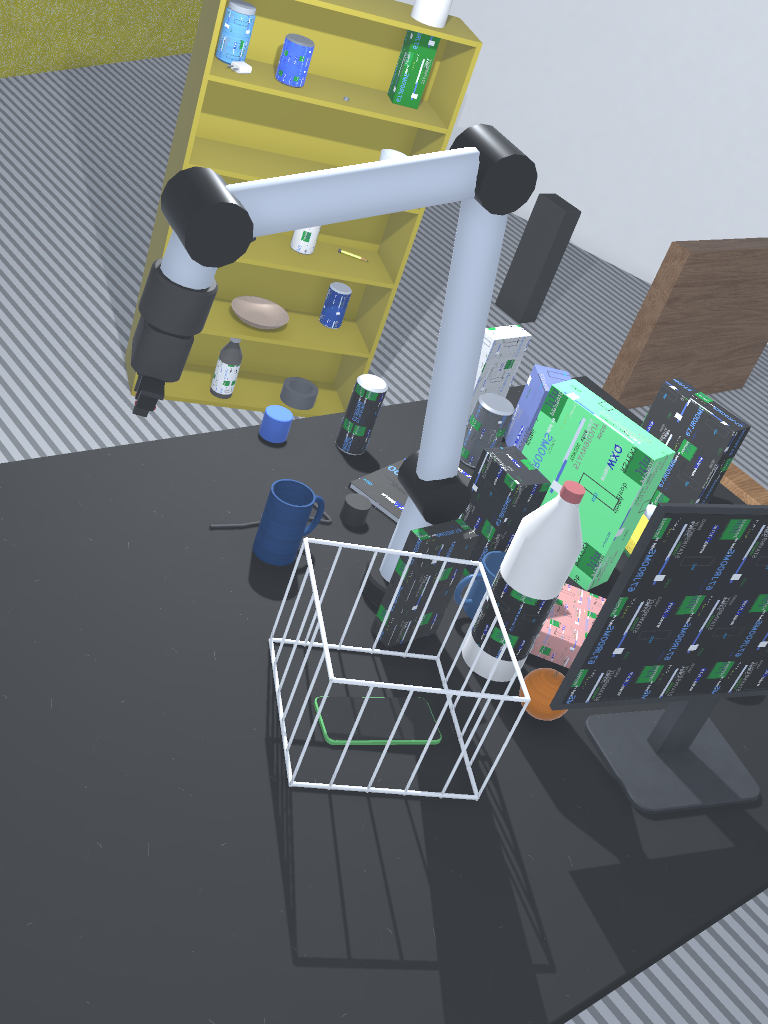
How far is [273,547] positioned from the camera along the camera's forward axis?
177.4 centimetres

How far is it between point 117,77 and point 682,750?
4.647 meters

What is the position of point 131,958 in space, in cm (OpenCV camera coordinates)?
(-24.9, 44.1, 122.5)

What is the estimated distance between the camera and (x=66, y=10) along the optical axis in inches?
203.27

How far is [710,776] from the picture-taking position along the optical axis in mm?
1700

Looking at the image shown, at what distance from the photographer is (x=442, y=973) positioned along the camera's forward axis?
52.07 inches

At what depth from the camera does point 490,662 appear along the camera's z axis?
172.0 centimetres

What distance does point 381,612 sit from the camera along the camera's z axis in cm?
171.7

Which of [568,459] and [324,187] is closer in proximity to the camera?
[324,187]

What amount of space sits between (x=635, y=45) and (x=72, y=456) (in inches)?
158.60

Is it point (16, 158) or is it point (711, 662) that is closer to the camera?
point (711, 662)

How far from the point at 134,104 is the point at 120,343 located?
80.30 inches

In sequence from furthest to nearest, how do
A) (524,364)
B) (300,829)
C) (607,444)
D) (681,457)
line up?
(524,364) > (681,457) > (607,444) > (300,829)

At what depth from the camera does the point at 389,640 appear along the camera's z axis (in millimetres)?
1714

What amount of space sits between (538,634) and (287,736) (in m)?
0.398

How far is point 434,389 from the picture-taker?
159.5cm

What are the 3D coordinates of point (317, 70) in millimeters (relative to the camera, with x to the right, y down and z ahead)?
(-173, -1145, 3218)
